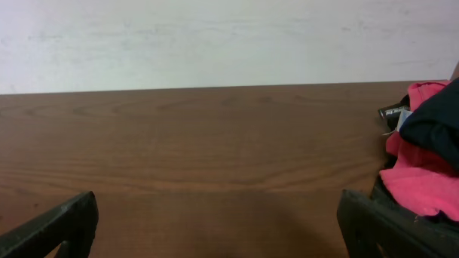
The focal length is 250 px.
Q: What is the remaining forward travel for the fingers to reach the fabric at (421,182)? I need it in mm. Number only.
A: 154
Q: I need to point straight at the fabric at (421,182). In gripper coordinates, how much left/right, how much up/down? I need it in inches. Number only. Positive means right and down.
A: [9.3, 4.2]
